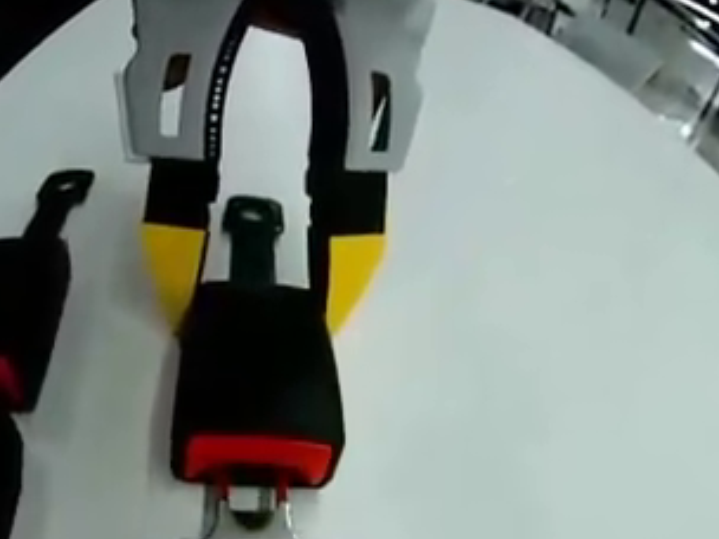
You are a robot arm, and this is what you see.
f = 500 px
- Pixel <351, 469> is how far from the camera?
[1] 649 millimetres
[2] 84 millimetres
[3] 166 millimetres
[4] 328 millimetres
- 3
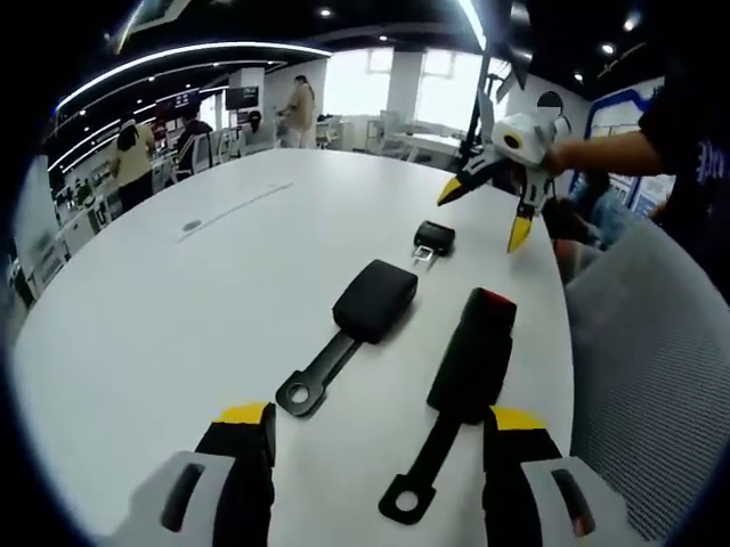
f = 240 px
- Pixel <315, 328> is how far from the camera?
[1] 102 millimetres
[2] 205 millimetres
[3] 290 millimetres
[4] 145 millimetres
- 2
